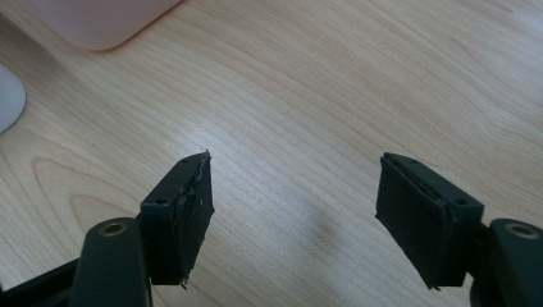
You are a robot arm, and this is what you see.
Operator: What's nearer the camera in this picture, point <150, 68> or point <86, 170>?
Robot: Point <86, 170> is closer to the camera.
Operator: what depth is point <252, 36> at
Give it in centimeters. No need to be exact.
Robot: I'd say 18 centimetres.
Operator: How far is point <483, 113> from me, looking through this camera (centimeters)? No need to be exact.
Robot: Estimated at 17 centimetres.
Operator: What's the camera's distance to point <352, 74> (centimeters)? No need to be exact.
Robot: Approximately 17 centimetres.
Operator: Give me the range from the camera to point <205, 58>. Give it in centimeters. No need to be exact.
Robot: About 17 centimetres.
